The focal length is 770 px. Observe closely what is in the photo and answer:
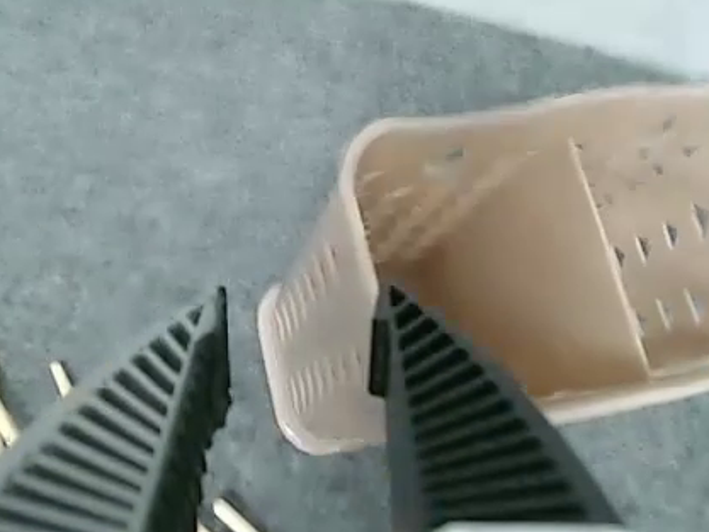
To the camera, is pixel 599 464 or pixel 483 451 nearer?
pixel 483 451

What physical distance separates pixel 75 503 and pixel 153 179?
0.810 ft

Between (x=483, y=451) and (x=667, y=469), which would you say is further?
(x=667, y=469)

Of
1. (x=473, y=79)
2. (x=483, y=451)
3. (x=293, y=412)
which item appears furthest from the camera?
(x=473, y=79)

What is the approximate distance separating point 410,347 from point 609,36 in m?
0.351

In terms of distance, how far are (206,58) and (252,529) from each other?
20.0 centimetres

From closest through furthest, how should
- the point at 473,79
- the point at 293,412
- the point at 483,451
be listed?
the point at 483,451 < the point at 293,412 < the point at 473,79

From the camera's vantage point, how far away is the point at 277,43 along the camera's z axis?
34.9 centimetres

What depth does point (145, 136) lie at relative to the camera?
0.324m

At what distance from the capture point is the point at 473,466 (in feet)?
0.310

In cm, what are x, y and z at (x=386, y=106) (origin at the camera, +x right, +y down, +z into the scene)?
(1.5, -7.3, 35.0)

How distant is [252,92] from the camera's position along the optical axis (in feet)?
1.112

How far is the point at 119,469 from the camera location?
92mm

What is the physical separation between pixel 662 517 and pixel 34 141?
0.298 m

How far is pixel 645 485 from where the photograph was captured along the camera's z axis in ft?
1.065

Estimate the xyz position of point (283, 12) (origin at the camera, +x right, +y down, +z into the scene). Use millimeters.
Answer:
(-33, -119, 355)

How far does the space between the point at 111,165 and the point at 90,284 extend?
52 mm

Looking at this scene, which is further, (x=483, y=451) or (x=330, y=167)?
(x=330, y=167)

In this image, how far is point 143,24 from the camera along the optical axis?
0.338 metres

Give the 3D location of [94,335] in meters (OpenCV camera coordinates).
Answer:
(-0.102, 0.027, 0.298)

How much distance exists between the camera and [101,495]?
0.088 metres

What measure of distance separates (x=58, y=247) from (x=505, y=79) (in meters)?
0.217

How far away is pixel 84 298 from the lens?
301 millimetres
